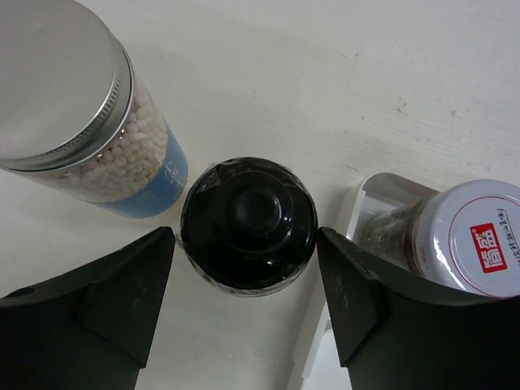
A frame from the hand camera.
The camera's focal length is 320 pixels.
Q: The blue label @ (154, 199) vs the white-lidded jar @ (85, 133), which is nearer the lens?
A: the white-lidded jar
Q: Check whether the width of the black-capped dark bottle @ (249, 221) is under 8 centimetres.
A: yes
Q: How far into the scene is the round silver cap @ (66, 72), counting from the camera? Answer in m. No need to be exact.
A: 0.10 metres
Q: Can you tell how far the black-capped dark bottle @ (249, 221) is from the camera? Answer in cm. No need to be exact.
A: 11 centimetres
